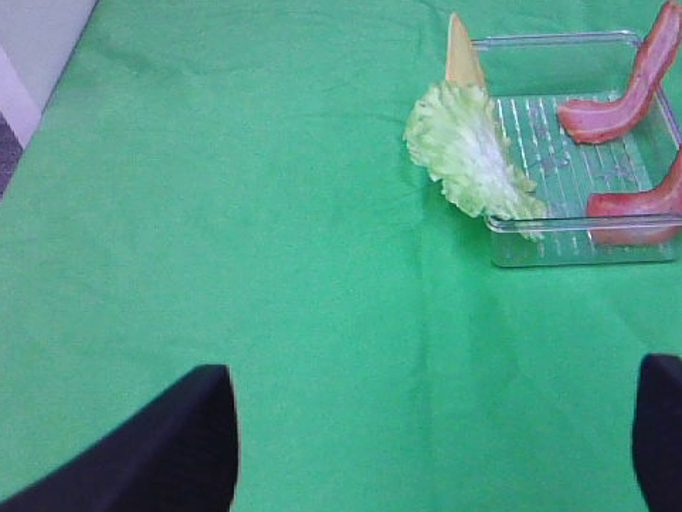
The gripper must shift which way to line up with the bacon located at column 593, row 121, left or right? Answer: Right.
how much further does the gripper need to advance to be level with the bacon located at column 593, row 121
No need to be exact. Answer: 420 mm.
